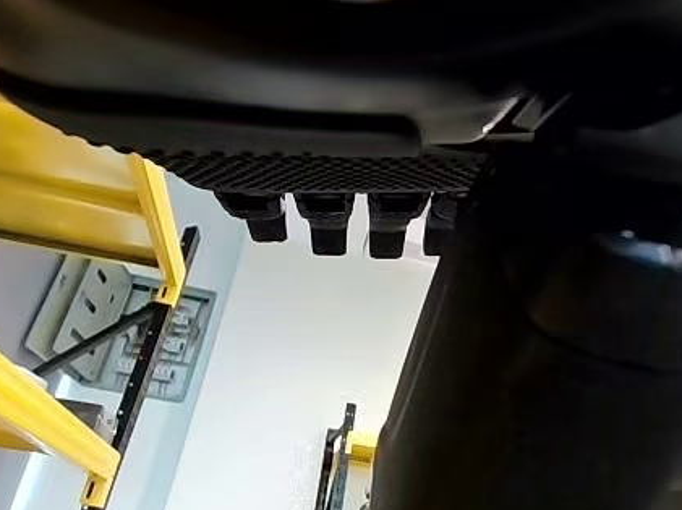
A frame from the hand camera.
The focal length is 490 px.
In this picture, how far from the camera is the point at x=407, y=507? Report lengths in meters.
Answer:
0.077 m from the camera.
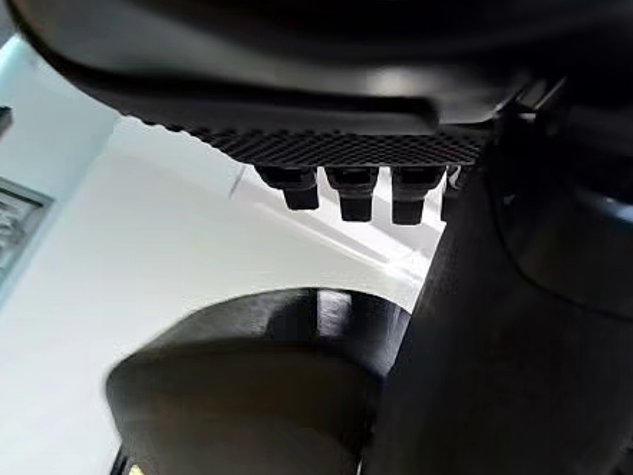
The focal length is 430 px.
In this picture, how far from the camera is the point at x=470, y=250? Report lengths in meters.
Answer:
0.069 m from the camera.
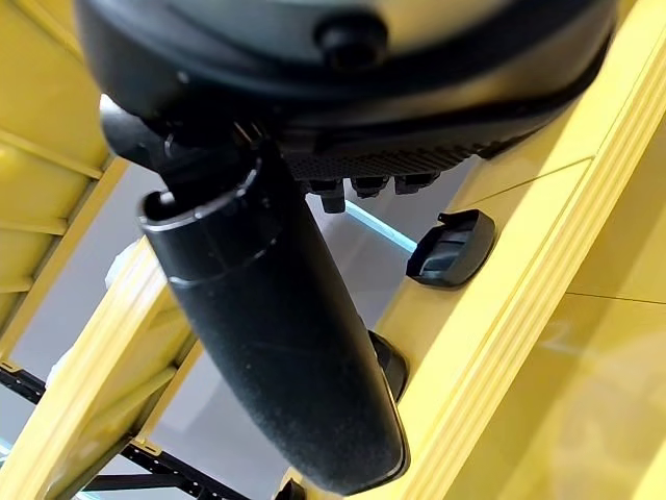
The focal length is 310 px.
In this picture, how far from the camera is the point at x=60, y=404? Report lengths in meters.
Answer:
0.354 m from the camera.
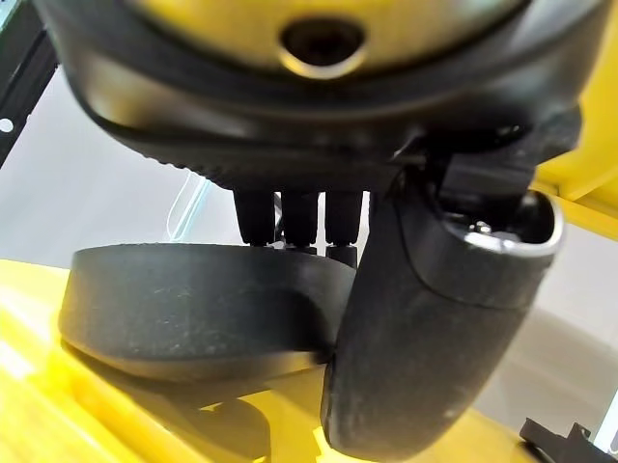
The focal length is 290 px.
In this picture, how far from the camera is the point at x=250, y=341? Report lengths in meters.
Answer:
0.086 m from the camera.
